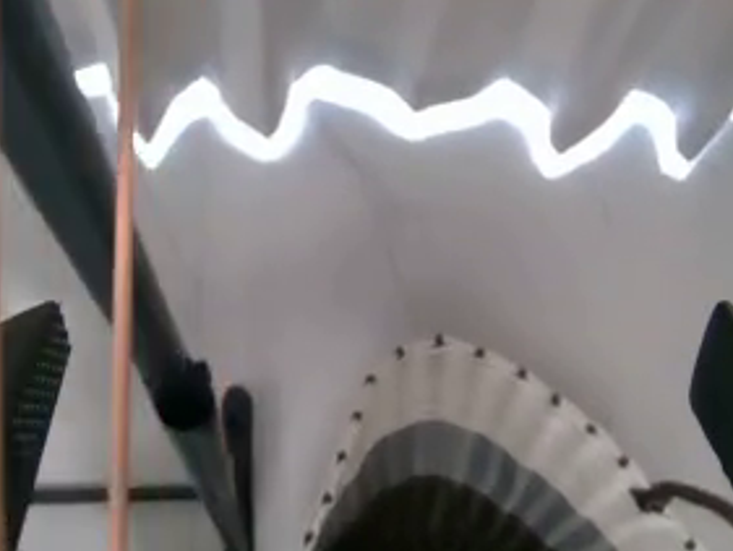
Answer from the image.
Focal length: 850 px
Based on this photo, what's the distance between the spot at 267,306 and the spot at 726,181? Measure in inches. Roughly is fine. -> 29in or so.
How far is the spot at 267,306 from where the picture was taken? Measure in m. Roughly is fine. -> Close to 1.14m.
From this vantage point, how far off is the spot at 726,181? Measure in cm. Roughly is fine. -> I'd estimate 133cm.
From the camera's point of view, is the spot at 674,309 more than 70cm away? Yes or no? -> yes
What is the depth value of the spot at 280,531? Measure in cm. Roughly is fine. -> 104cm.
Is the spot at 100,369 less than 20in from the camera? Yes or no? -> no
